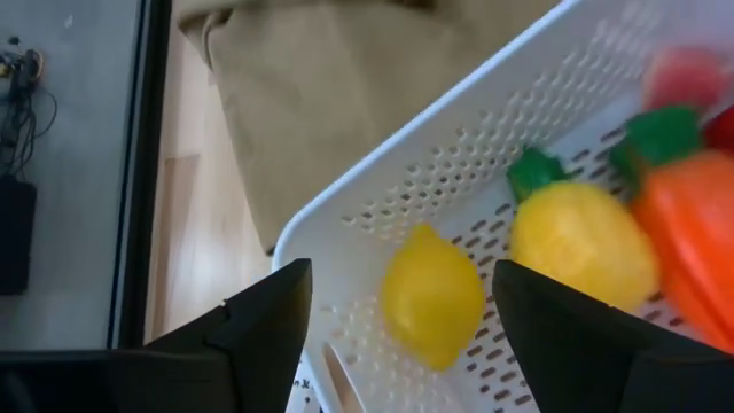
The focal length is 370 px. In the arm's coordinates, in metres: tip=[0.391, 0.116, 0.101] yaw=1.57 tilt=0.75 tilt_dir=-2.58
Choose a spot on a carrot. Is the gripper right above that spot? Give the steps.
Carrot: at (688, 218)
Spot straight below the gripper: (455, 286)
Offset right in the image ≈ 0.082 m
Offset up in the image ≈ 0.019 m
Image right, in the arm's axes = (cos(yaw), sin(yaw)) = (cos(1.57), sin(1.57)) = (0.001, 1.000)
Image up, in the arm's axes = (-sin(yaw), cos(yaw)) = (-1.000, 0.001)
Move = offset right · image right + offset up · image up = 0.082 · (0.001, 1.000) + 0.019 · (-1.000, 0.001) = (-0.019, 0.082) m
New position = tip + move = (0.391, 0.116) + (-0.019, 0.082) = (0.372, 0.198) m
Length of the move = √((-0.019)² + 0.082²) = 0.084 m
Lined up (within 0.02 m)? 0.084 ≥ 0.02, so no
